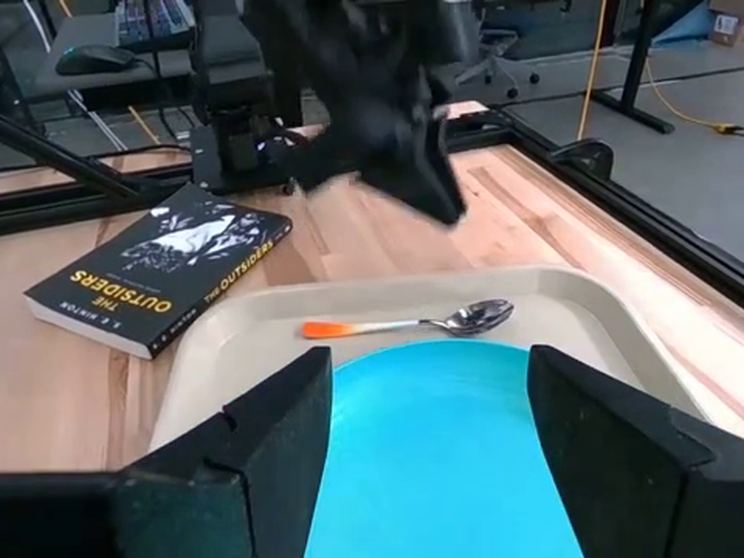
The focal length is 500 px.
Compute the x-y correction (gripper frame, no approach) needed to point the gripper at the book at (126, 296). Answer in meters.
left 0.239, down 0.109
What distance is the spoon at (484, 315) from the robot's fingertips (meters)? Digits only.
0.309
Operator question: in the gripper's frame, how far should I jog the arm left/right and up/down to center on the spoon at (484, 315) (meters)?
right 0.066, down 0.115
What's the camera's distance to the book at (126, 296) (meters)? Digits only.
0.430
